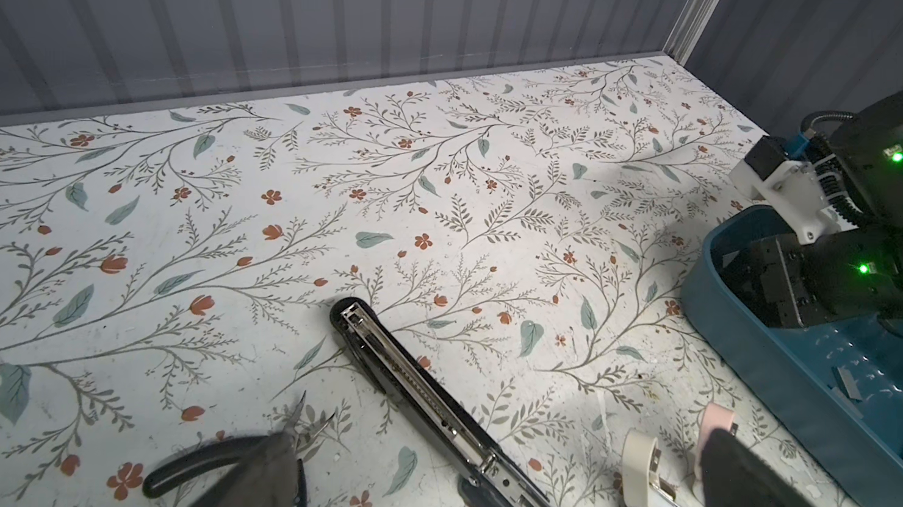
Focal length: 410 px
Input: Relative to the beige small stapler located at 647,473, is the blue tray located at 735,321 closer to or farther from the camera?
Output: farther
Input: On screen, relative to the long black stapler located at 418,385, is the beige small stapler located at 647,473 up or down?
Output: down
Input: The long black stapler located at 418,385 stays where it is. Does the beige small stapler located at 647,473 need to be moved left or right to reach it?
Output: left
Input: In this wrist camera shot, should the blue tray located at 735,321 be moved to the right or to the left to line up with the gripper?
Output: left
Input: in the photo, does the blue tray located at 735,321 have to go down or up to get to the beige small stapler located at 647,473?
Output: down
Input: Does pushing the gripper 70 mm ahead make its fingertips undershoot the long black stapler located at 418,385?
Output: Yes
